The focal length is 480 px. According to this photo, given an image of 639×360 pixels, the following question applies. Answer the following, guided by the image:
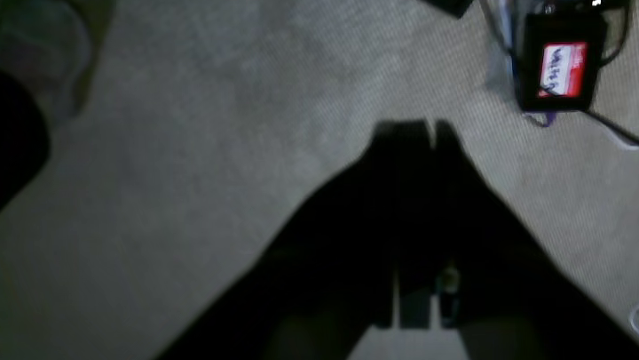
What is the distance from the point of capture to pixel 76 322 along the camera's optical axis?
1.21 meters

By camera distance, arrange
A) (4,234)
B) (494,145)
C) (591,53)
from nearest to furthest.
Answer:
(591,53) → (494,145) → (4,234)

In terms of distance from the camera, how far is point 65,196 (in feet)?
3.14

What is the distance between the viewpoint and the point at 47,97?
0.81 meters

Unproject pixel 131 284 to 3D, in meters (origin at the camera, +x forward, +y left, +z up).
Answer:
(1.090, 0.380, -0.216)

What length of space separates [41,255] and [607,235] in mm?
1102

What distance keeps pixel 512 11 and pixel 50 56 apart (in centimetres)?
64.4

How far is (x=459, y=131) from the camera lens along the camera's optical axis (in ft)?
2.34

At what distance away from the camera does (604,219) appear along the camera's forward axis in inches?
30.32

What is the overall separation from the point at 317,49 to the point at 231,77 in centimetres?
13.8

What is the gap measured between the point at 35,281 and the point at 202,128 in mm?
608

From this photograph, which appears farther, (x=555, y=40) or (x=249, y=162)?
(x=249, y=162)

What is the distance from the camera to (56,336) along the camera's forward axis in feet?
4.14

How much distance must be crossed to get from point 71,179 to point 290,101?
17.23 inches

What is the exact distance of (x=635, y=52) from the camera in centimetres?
58.6

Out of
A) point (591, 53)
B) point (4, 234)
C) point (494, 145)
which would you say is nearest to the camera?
point (591, 53)

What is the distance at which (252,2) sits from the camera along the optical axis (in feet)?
2.14

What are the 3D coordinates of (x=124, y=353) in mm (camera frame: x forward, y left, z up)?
(1264, 457, -418)

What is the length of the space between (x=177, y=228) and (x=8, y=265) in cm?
41.4

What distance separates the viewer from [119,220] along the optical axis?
0.97m

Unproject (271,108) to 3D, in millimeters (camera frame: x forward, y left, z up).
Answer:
(751, 68, 107)

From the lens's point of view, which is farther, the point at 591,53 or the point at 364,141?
the point at 364,141
